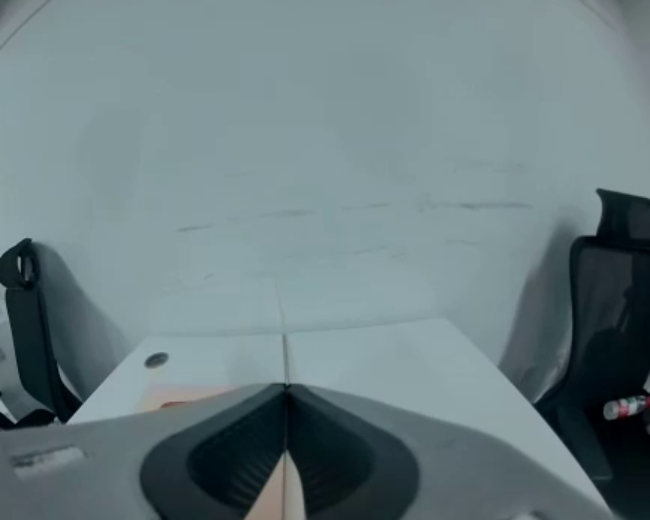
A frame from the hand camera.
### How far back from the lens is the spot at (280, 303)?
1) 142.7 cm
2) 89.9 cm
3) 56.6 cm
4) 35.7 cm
3

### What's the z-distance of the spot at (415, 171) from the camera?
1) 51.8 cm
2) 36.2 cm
1

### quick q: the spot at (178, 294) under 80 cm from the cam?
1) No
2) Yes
2

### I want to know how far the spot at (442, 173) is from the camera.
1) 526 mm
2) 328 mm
1

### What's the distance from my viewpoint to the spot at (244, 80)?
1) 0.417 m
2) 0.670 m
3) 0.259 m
1

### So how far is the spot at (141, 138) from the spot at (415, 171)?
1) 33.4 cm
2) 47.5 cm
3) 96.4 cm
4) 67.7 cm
4

